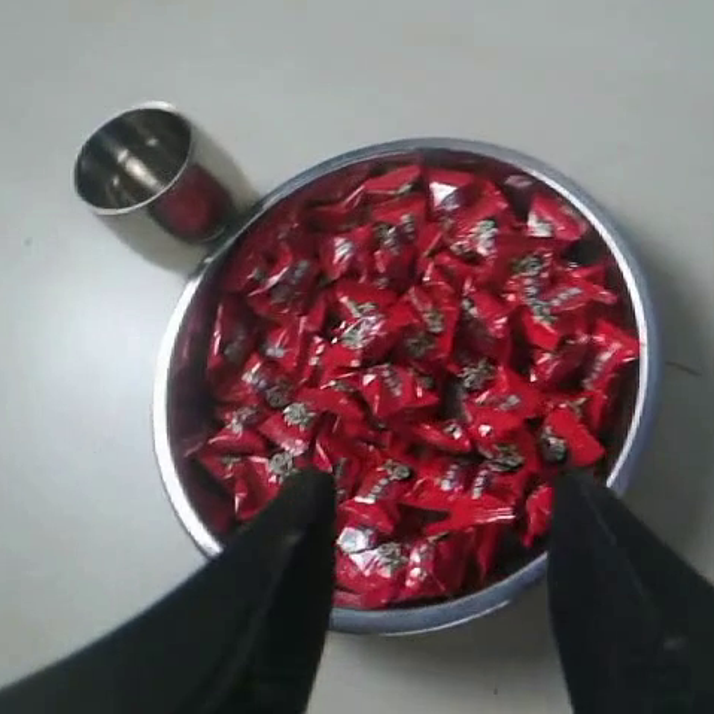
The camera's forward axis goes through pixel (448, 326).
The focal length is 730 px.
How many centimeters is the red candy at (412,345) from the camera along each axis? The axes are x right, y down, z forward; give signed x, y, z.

[-1.7, 0.9, 34.4]

